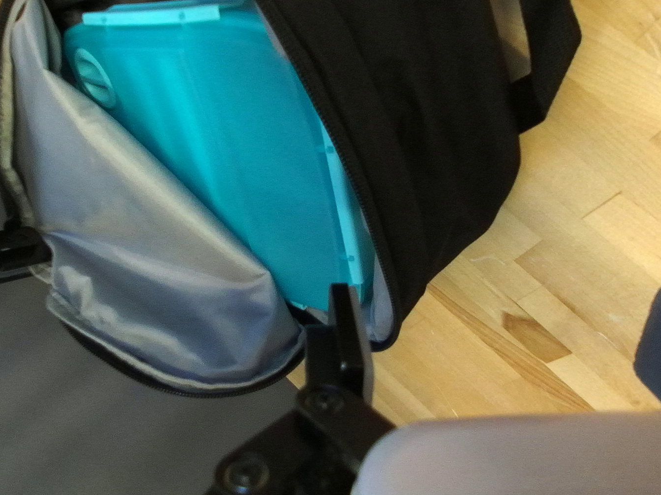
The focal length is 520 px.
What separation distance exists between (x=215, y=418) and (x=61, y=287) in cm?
52.7

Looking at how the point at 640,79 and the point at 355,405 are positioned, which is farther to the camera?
the point at 640,79

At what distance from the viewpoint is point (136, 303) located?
1.158 ft

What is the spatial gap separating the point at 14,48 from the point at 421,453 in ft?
1.088

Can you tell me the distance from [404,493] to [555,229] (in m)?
0.278

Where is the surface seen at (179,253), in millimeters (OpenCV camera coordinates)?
(-100, 4, 336)

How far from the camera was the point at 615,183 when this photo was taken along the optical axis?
0.278 meters

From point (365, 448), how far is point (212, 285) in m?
0.262

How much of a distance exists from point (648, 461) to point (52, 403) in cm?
85.2

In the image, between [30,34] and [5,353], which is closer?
[30,34]

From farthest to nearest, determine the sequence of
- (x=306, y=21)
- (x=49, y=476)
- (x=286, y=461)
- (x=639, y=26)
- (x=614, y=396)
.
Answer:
1. (x=49, y=476)
2. (x=614, y=396)
3. (x=639, y=26)
4. (x=306, y=21)
5. (x=286, y=461)

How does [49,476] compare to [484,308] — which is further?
[49,476]

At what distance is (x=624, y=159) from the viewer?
0.269m

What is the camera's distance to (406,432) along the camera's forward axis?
79 millimetres

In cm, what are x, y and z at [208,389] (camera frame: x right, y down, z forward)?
(-8.4, 9.8, 34.8)

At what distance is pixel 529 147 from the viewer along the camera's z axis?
0.969 ft

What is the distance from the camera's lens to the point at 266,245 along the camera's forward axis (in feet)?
1.049

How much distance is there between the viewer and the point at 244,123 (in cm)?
27.1

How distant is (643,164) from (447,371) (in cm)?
25.9

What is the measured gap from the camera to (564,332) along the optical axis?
358 millimetres

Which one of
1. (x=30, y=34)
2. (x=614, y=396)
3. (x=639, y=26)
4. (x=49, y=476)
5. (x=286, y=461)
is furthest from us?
(x=49, y=476)

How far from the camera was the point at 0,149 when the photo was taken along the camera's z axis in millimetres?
321

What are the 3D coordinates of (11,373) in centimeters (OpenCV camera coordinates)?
(-49.0, 19.5, 75.5)
